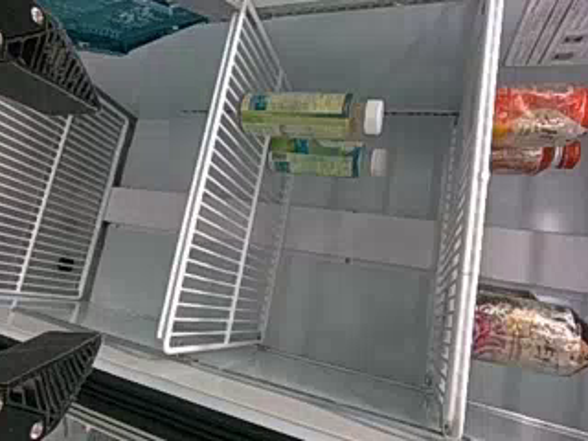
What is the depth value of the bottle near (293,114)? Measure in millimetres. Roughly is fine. 493
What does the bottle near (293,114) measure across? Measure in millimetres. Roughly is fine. 51
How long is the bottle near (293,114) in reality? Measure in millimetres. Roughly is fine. 174
